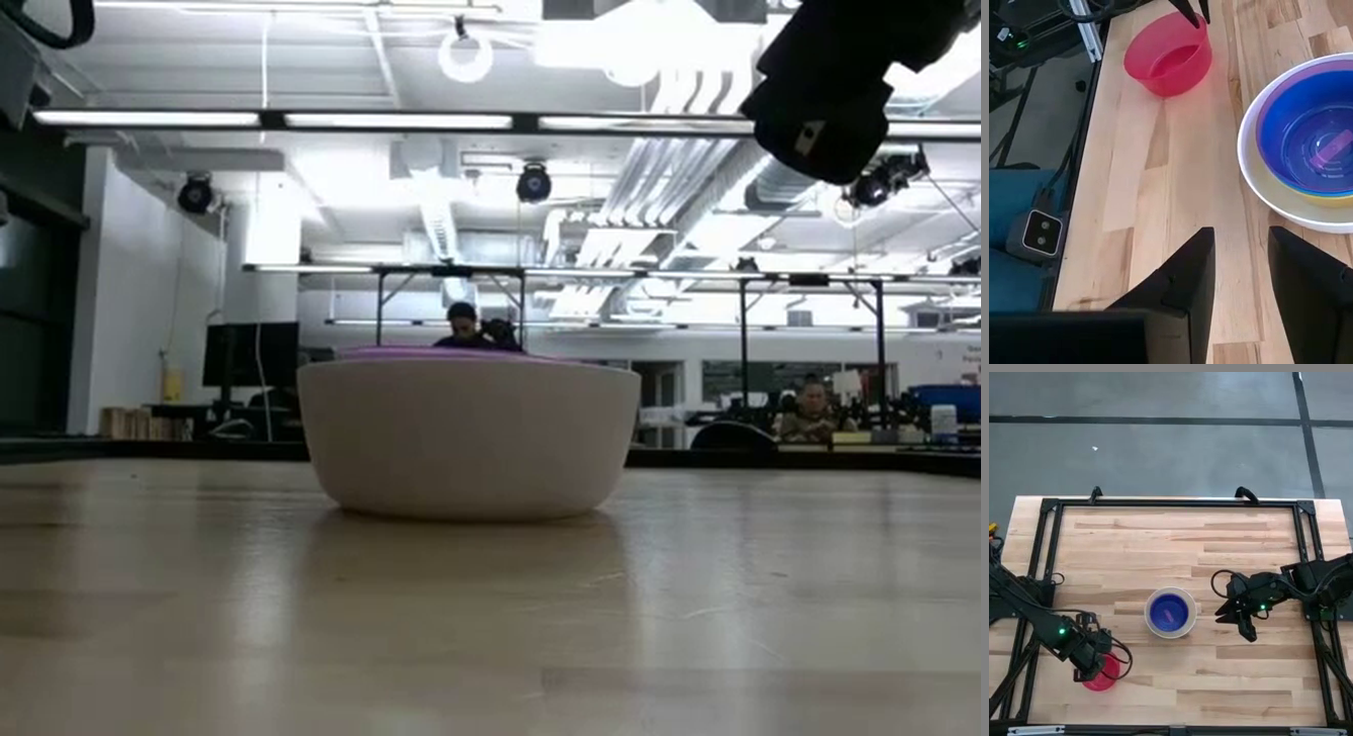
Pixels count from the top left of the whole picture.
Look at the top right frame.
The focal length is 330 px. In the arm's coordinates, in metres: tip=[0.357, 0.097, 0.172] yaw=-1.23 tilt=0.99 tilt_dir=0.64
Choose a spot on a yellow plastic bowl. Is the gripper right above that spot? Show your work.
Yellow plastic bowl: at (1345, 198)
Going straight down, the gripper lands at: (1324, 324)
Offset right in the image ≈ 0.034 m
Offset up in the image ≈ 0.069 m
Image right, in the arm's axes = (cos(yaw), sin(yaw)) = (cos(-1.23), sin(-1.23)) = (0.334, -0.942)
Image up, in the arm's axes = (-sin(yaw), cos(yaw)) = (0.942, 0.334)
Move = offset right * image right + offset up * image up = 0.034 * (0.334, -0.942) + 0.069 * (0.942, 0.334) = (0.076, -0.009) m
Target = tip + move = (0.357, 0.097) + (0.076, -0.009) = (0.433, 0.088) m
Distance to move = sqrt(0.076^2 + (-0.009)^2) = 0.077 m
Lined up (within 0.02 m)? 0.077 >= 0.02, so no
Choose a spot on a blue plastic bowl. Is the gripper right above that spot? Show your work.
Blue plastic bowl: at (1341, 137)
Going straight down, the gripper lands at: (1324, 324)
Offset right in the image ≈ 0.043 m
Offset up in the image ≈ 0.142 m
Image right, in the arm's axes = (cos(yaw), sin(yaw)) = (cos(-1.23), sin(-1.23)) = (0.334, -0.942)
Image up, in the arm's axes = (-sin(yaw), cos(yaw)) = (0.942, 0.334)
Move = offset right * image right + offset up * image up = 0.043 * (0.334, -0.942) + 0.142 * (0.942, 0.334) = (0.148, 0.007) m
Target = tip + move = (0.357, 0.097) + (0.148, 0.007) = (0.505, 0.104) m
Distance to move = sqrt(0.148^2 + 0.007^2) = 0.148 m
Lined up (within 0.02 m)? 0.148 >= 0.02, so no
